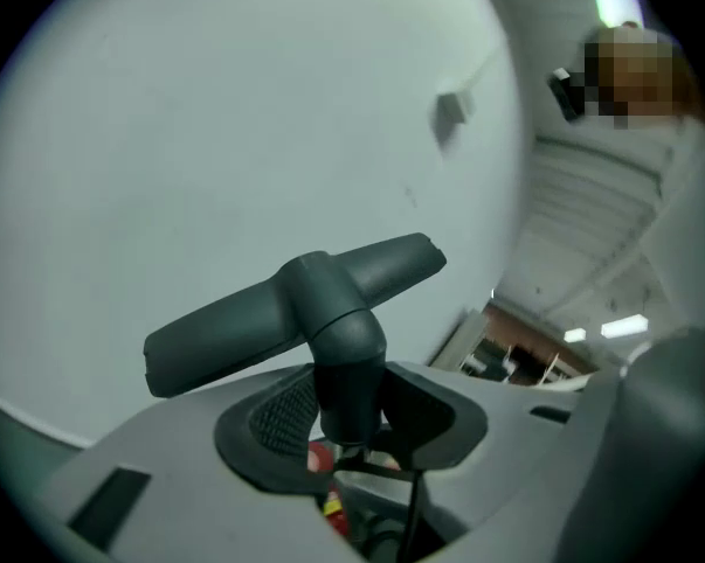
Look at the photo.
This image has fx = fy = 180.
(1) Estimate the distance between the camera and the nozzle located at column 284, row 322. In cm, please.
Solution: 10.3 cm
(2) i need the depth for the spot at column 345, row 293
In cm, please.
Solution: 10.2 cm
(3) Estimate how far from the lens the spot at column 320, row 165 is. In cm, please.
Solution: 22.4 cm
